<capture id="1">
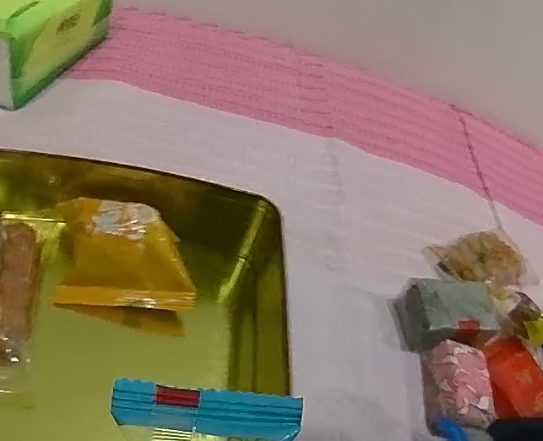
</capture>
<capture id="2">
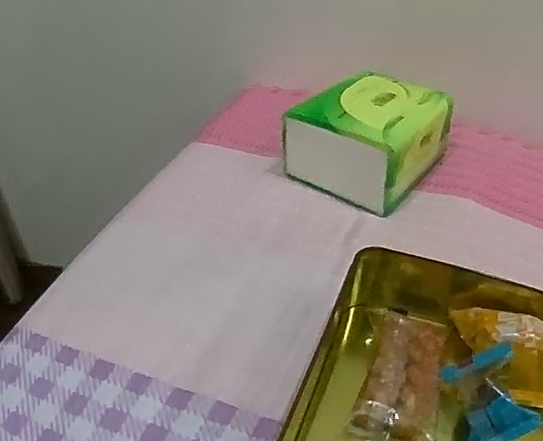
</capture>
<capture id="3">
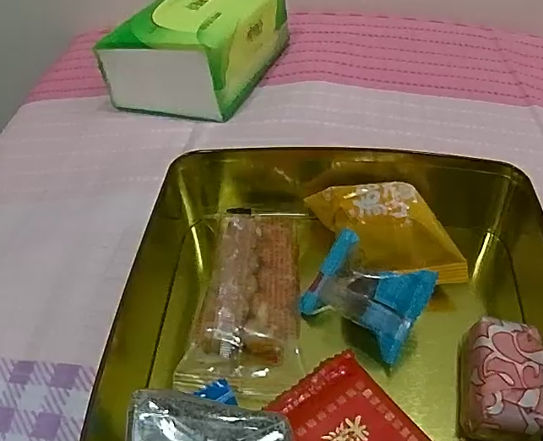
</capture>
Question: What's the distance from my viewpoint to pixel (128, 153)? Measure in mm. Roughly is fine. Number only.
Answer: 343

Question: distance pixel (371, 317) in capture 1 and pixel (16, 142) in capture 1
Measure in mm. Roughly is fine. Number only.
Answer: 246

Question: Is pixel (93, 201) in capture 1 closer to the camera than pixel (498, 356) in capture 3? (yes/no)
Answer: No.

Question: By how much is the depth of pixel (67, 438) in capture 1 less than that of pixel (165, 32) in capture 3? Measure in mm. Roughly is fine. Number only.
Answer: 143

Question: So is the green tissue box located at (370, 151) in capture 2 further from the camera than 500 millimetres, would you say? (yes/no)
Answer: No.

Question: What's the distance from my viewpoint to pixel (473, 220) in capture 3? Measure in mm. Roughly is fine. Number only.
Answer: 261

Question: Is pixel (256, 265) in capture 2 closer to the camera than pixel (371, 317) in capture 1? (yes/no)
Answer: No.

